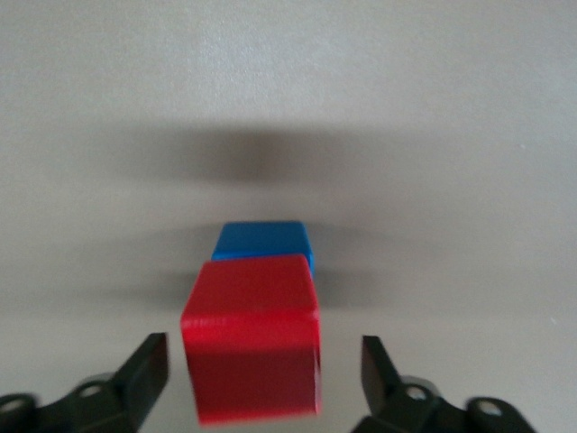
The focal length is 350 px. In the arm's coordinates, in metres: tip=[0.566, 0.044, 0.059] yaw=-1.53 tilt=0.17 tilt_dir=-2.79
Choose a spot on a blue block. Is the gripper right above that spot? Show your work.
Blue block: pixel (263, 240)
Where the gripper would land: (267, 344)
Gap right in the image: about 0.000 m
Gap up in the image: about 0.040 m
Image right, in the arm's axes = (cos(yaw), sin(yaw)) = (cos(-1.53), sin(-1.53)) = (0.041, -0.999)
Image up, in the arm's axes = (-sin(yaw), cos(yaw)) = (0.999, 0.041)
Move = gap right * image right + gap up * image up = 0.000 * (0.041, -0.999) + 0.040 * (0.999, 0.041) = (0.040, 0.002) m
Goal = tip + move = (0.566, 0.044) + (0.040, 0.002) = (0.606, 0.046) m
Distance to move = sqrt(0.040^2 + 0.002^2) = 0.040 m
Lined up (within 0.02 m)? 0.040 >= 0.02, so no
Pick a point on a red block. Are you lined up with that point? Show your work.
Red block: pixel (253, 346)
Where the gripper would land: (267, 344)
Gap right in the image: about -0.004 m
Gap up in the image: about 0.024 m
Image right, in the arm's axes = (cos(yaw), sin(yaw)) = (cos(-1.53), sin(-1.53)) = (0.041, -0.999)
Image up, in the arm's axes = (-sin(yaw), cos(yaw)) = (0.999, 0.041)
Move = gap right * image right + gap up * image up = -0.004 * (0.041, -0.999) + 0.024 * (0.999, 0.041) = (0.024, 0.005) m
Goal = tip + move = (0.566, 0.044) + (0.024, 0.005) = (0.590, 0.049) m
Distance to move = sqrt(0.024^2 + 0.005^2) = 0.025 m
Lined up (within 0.02 m)? 0.025 >= 0.02, so no
